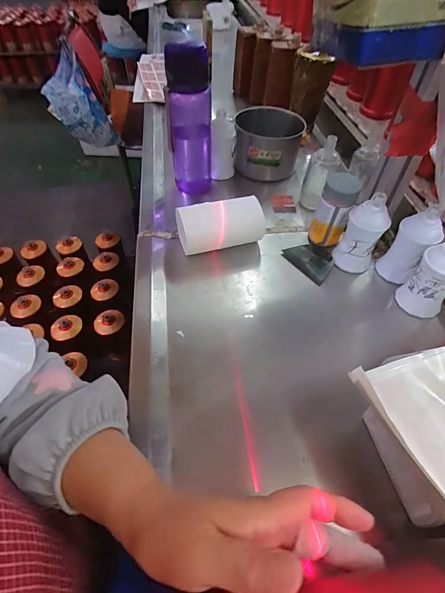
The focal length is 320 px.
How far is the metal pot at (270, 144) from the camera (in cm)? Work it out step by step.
Edge pixels: (269, 106), (269, 182)
Actual span ≈ 15.6 cm
Span in pixels = 182 - 106 = 76 px
Depth = focal length · actual span / span in pixels = 320 · 15.6 / 76 = 65.7 cm
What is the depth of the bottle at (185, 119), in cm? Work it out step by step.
Edge pixels: (188, 42), (187, 194)
Actual span ≈ 26.5 cm
Span in pixels = √((188 - 187)² + (194 - 42)²) = 152 px
Depth = focal length · actual span / span in pixels = 320 · 26.5 / 152 = 55.8 cm
